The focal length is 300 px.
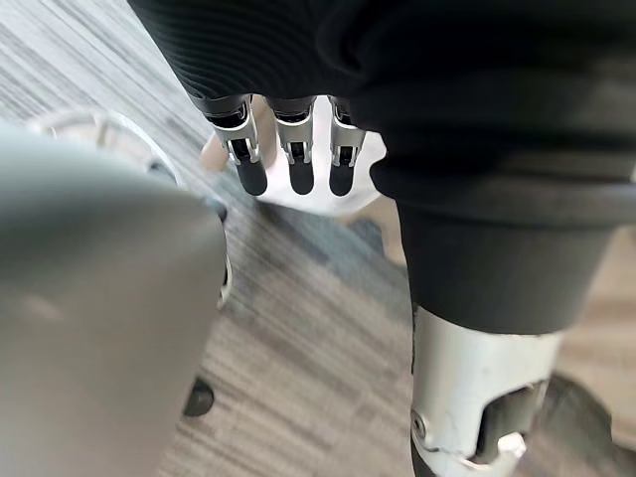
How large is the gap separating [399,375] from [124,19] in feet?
2.75

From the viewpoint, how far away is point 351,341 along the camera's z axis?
0.62m

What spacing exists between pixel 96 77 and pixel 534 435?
114.9cm

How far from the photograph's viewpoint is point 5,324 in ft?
0.34

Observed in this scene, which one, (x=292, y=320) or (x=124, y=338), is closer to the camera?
(x=124, y=338)

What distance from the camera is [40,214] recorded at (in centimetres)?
12.1

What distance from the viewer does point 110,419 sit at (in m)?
0.15

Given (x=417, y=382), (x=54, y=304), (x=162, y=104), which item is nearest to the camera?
(x=417, y=382)

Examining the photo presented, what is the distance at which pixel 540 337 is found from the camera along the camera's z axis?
6.4 cm

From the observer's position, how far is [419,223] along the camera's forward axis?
0.07m

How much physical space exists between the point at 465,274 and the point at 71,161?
0.589 ft

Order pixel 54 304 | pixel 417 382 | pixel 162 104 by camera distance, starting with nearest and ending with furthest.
pixel 417 382
pixel 54 304
pixel 162 104

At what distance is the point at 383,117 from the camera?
61 mm

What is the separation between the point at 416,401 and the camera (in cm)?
8.5

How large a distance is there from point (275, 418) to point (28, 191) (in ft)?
1.94

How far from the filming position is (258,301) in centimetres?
57.8

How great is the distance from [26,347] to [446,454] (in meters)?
0.15

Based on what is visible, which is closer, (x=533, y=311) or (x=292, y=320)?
(x=533, y=311)

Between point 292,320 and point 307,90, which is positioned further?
point 292,320

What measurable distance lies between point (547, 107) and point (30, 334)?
167 millimetres

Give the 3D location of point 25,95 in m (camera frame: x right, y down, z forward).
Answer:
(-0.483, -0.244, 0.476)

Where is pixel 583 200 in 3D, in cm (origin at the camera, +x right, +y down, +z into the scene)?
(4.3, -0.8, 5.1)

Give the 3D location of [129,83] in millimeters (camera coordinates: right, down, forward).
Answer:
(-334, -279, 512)
